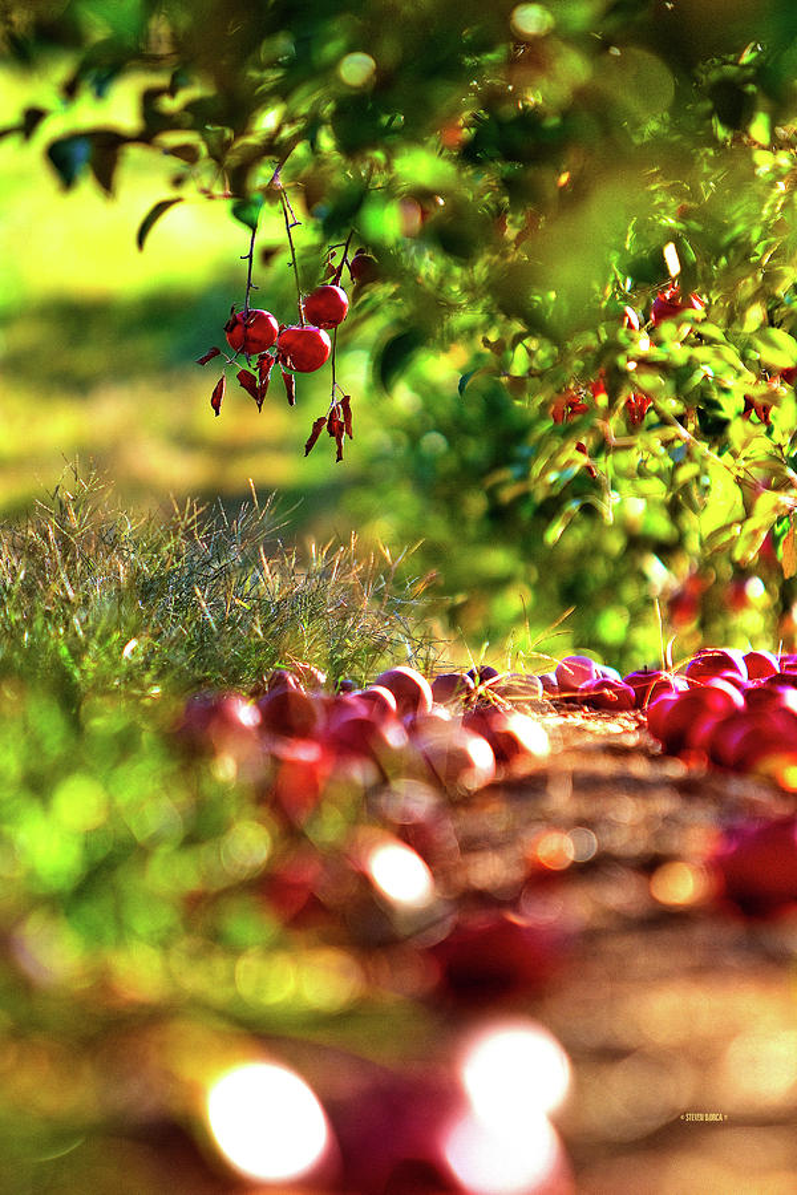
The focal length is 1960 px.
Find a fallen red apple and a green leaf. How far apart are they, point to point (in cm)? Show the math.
Fallen red apple: at (498, 956), depth ≈ 115.3 cm
Green leaf: at (759, 526), depth ≈ 185.6 cm
Gap in the image plane ≈ 39.6 cm
Depth gap = 185.6 - 115.3 = 70.3 cm
Distance = √(gap in the image plane² + depth gap²) = √(39.6² + 70.3²) = 80.7 cm
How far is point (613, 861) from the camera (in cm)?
131.6
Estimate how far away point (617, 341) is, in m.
1.800
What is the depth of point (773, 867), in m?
1.249
